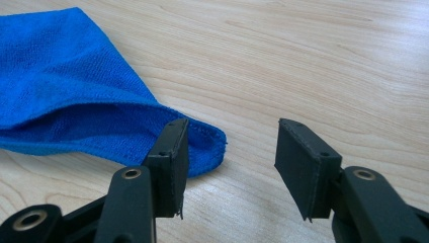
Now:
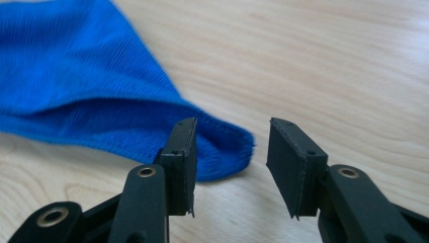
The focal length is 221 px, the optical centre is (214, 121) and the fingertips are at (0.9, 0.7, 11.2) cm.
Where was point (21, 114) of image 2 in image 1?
[3, 128]
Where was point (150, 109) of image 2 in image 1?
[127, 114]
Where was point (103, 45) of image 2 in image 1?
[80, 57]
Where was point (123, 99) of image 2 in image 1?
[101, 104]
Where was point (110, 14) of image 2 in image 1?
[86, 27]
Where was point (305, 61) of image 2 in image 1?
[275, 63]
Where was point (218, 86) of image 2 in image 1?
[193, 91]
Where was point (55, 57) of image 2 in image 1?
[33, 72]
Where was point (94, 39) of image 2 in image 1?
[71, 53]
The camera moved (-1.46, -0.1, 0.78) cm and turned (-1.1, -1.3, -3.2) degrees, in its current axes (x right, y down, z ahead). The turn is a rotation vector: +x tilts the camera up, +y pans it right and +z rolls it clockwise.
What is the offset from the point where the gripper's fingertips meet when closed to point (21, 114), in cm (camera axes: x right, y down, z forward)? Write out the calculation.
Match in image 1: (3, 128)
Lens distortion: small
With the camera's turn undone = (3, 128) rotated by (1.1, 1.3, 3.2) degrees = (12, 112)
Parallax in x = 12 - 21 = -9 px, too small to triangulate
Depth: about 15.8 cm
Right of the camera = (x - centre x) * depth / focal length = (21 - 214) * 15.8 / 221 = -13.8 cm
Down from the camera = (y - centre y) * depth / focal length = (114 - 121) * 15.8 / 221 = -0.5 cm
From the fingertips = (right, down, depth) - fingertips = (-13.8, -0.5, 15.8) - (0.9, 0.7, 11.2) = (-14.7, -1.2, 4.6) cm
If I closed now, would that point be between the fingertips? no
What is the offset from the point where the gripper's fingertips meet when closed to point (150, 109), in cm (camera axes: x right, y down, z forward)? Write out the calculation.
Match in image 1: (127, 114)
Lens distortion: small
With the camera's turn undone = (127, 114) rotated by (1.1, 1.3, 3.2) degrees = (133, 105)
Parallax in x = 133 - 150 = -17 px
Pixels from centre = 133 - 214 = -81 px
Depth = (focal length * move right - pixels from centre * move ahead) / parallax = (221 * (-1.46) - (-81) * 0.78) / (-17) = (-322.66 - (-63.18)) / (-17) = -259.48 / (-17) = 15.3 cm
Right of the camera = (x - centre x) * depth / focal length = (150 - 214) * 15.3 / 221 = -4.4 cm
Down from the camera = (y - centre y) * depth / focal length = (109 - 121) * 15.3 / 221 = -0.8 cm
From the fingertips = (right, down, depth) - fingertips = (-4.4, -0.8, 15.3) - (0.9, 0.7, 11.2) = (-5.3, -1.5, 4.1) cm
If I closed now, would that point be between the fingertips? no
